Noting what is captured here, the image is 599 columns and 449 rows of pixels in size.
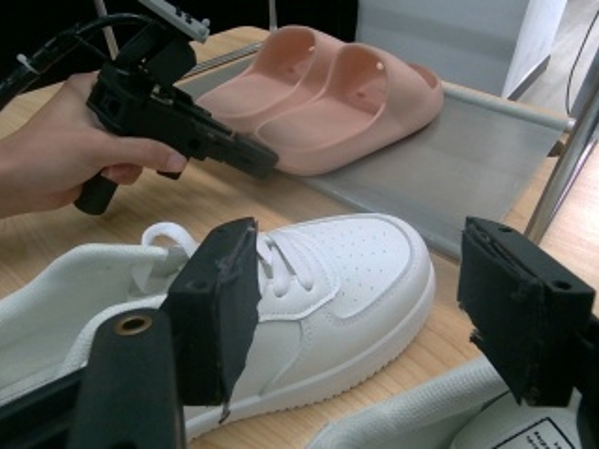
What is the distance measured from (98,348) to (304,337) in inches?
5.35

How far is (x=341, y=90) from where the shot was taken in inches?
17.24

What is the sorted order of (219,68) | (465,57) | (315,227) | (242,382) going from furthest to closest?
(465,57)
(219,68)
(315,227)
(242,382)

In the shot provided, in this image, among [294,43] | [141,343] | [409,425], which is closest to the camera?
[141,343]

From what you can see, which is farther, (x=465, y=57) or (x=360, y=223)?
(x=465, y=57)

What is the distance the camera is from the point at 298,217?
33.9cm

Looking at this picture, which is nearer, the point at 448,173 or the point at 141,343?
the point at 141,343

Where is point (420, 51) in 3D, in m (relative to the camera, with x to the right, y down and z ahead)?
(0.534, -0.763, 1.755)

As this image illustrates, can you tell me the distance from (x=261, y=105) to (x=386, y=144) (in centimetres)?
13.4

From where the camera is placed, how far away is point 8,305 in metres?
0.19

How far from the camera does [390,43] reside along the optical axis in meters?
1.82

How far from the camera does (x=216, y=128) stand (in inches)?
12.71

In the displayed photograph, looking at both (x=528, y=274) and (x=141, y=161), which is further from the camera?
(x=141, y=161)

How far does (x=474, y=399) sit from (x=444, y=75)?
184.9 cm

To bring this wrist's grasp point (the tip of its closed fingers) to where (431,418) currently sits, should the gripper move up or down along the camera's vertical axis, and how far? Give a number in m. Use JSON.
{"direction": "down", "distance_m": 0.063}

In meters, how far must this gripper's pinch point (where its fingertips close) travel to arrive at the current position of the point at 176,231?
0.10

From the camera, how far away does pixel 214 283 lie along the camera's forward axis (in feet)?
0.24

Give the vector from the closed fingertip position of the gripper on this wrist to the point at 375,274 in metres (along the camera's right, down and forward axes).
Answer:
(0.025, 0.020, 0.103)

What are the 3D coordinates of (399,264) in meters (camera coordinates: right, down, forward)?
(0.056, 0.022, 0.223)

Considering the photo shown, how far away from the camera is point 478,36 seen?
157.2cm

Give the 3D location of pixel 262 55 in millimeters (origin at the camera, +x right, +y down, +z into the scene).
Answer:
(-42, -198, 478)

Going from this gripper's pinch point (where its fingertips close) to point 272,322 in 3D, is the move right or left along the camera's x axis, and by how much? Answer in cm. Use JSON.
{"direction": "left", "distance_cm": 2.8}

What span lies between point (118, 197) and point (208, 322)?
33.2cm

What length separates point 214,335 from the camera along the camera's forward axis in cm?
7.2

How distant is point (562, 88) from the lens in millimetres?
1914

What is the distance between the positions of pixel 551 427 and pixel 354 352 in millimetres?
91

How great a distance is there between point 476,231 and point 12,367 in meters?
0.23
